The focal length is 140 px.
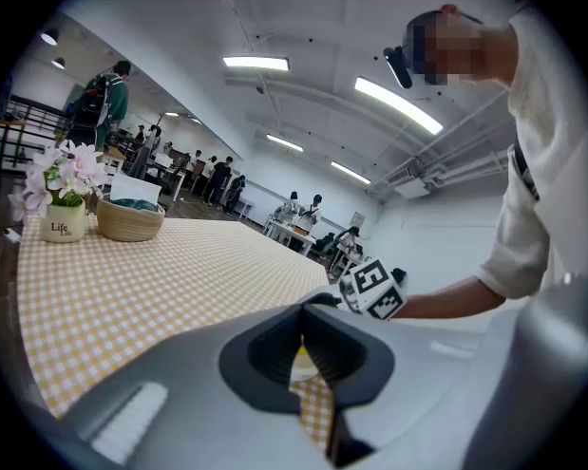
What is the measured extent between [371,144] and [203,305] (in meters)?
4.19

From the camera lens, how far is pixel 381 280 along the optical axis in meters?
0.18

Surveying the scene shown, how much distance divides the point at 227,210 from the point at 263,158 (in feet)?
8.35

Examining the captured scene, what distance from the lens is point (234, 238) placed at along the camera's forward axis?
74.9cm

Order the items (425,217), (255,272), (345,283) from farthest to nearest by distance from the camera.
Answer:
1. (425,217)
2. (255,272)
3. (345,283)

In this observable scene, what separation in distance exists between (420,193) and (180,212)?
5517 mm

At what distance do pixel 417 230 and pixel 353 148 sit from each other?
271.6cm

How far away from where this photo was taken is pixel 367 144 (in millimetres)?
3041

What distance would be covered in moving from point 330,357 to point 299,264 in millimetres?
829

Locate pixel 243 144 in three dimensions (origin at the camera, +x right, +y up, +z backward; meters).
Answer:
(-1.903, 3.383, -4.696)

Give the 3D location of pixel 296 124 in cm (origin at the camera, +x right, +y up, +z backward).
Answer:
(6.9, 326.0, -360.6)

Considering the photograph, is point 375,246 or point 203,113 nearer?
point 203,113

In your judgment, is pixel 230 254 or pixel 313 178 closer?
pixel 230 254

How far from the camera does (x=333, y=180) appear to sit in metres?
5.06

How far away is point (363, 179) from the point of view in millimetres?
3698

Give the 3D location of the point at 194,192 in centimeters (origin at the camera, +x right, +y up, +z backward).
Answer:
(-394.2, 167.6, -489.6)

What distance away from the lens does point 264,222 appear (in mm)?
5533

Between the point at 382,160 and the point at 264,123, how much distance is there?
153.34 inches

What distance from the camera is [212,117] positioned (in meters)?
2.85

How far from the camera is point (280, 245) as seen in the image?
1.15m

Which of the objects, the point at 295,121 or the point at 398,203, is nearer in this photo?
the point at 295,121

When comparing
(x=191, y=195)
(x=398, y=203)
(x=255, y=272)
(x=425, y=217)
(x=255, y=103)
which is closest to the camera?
(x=255, y=272)

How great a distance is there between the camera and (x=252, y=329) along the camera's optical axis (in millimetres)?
68
